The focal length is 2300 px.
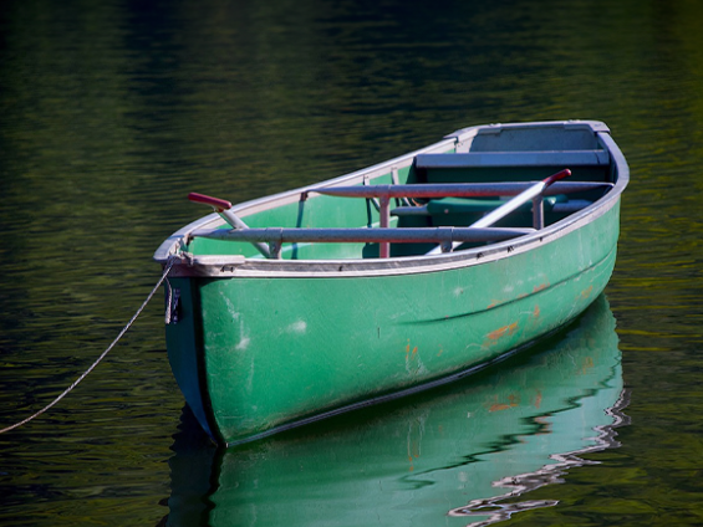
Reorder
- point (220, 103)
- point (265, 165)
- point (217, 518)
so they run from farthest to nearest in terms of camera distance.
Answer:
point (220, 103) > point (265, 165) > point (217, 518)

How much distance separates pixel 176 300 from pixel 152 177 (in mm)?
17290

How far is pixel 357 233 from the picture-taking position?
1363 centimetres

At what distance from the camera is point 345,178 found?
17.6 meters

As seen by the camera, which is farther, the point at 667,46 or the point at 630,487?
the point at 667,46

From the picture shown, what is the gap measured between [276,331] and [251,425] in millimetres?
614

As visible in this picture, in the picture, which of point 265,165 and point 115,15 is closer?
point 265,165

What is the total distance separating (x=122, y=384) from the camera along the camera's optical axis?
1446 cm

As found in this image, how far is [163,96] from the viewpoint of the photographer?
1692 inches

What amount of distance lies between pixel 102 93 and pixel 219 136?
10.4m

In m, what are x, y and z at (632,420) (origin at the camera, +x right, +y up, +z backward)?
(1.55, -0.87, -12.64)

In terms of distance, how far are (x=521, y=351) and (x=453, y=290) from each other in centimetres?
235

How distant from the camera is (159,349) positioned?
1581 centimetres

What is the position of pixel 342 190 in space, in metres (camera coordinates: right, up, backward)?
(-0.06, 0.53, -16.88)

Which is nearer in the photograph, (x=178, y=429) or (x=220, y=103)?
(x=178, y=429)

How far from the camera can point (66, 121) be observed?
126ft

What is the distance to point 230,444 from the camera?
12220 mm

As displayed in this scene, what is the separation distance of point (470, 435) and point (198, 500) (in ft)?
6.67

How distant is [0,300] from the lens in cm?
1842

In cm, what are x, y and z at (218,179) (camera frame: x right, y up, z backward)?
(-161, 102, -2784)

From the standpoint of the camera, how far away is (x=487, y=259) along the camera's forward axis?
527 inches

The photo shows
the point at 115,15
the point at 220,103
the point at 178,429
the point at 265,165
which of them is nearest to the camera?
the point at 178,429

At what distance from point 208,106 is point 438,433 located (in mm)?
27428
